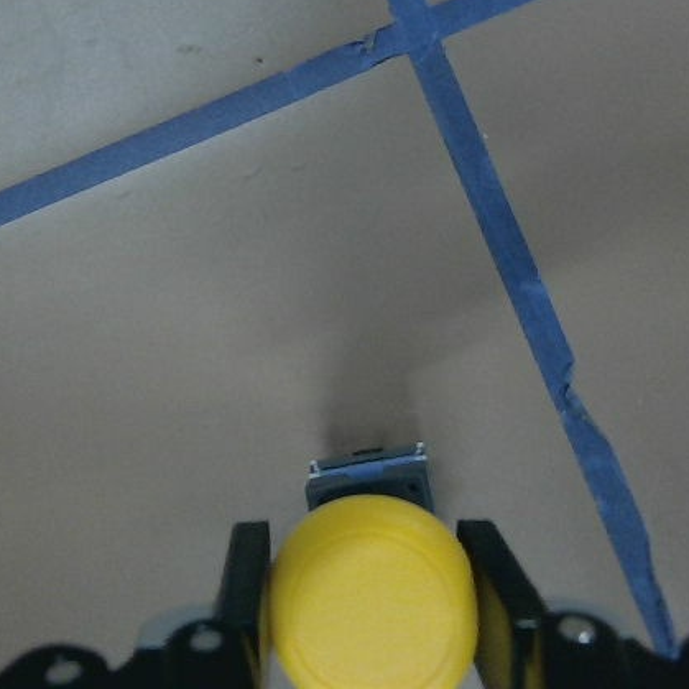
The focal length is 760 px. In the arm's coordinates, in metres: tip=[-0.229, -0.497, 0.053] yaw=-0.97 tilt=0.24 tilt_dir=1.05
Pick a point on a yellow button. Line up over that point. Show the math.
Yellow button: pixel (372, 597)
Where the gripper would land: (363, 569)
Offset right in the picture: about 0.002 m
Offset up in the picture: about -0.002 m
Picture right, in the arm's axes = (cos(yaw), sin(yaw)) = (cos(-0.97), sin(-0.97)) = (0.565, -0.825)
Picture up, in the arm's axes = (-sin(yaw), cos(yaw)) = (0.825, 0.565)
Move = offset right * picture right + offset up * picture up = 0.002 * (0.565, -0.825) + (-0.002) * (0.825, 0.565) = (-0.001, -0.003) m
Target = tip + move = (-0.229, -0.497) + (-0.001, -0.003) = (-0.230, -0.500) m
Length of the move = sqrt((-0.001)^2 + (-0.003)^2) = 0.003 m
Lined up to begin with (within 0.02 m)? 0.003 < 0.02, so yes
